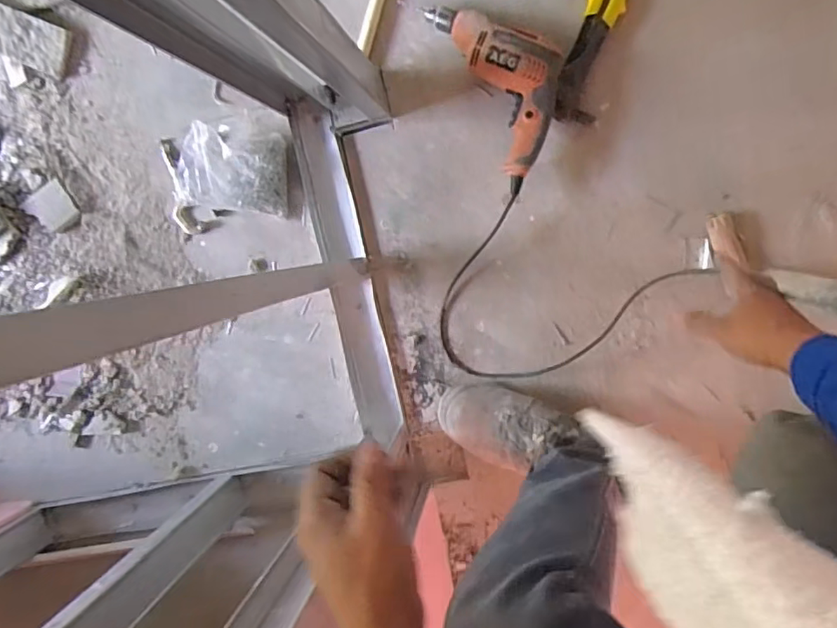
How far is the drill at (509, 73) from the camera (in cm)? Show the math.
Opposite edges: (424, 8), (517, 193)
Actual span ≈ 30.9 cm
Span in the image = √((517 - 424)² + (193 - 8)²) = 207 px
Focal length ≈ 560 px
Distance = focal length · actual span / span in the image = 560 · 30.9 / 207 = 83.6 cm
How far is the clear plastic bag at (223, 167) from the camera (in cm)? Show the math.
Opposite edges: (175, 168), (287, 167)
Actual span ≈ 18.3 cm
Span in the image = √((287 - 175)² + (168 - 167)²) = 112 px
Distance = focal length · actual span / span in the image = 560 · 18.3 / 112 = 91.5 cm
